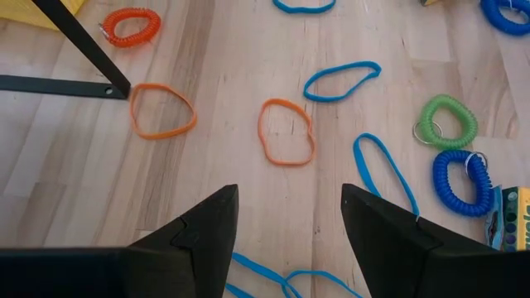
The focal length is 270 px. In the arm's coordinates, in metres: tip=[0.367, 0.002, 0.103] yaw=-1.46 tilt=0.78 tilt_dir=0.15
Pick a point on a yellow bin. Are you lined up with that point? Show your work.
Yellow bin: pixel (34, 16)
Going straight down, the gripper lands at: (287, 233)
Offset right in the picture: about -0.249 m
Offset up in the picture: about 0.210 m
Picture right, in the arm's axes = (cos(yaw), sin(yaw)) = (cos(-1.46), sin(-1.46)) = (0.111, -0.994)
Picture up, in the arm's axes = (-sin(yaw), cos(yaw)) = (0.994, 0.111)
Move = offset right * picture right + offset up * picture up = -0.249 * (0.111, -0.994) + 0.210 * (0.994, 0.111) = (0.181, 0.271) m
New position = tip + move = (0.367, 0.002) + (0.181, 0.271) = (0.548, 0.273) m
Length of the move = sqrt(0.181^2 + 0.271^2) = 0.326 m
Lined up (within 0.02 m)? 0.326 >= 0.02, so no
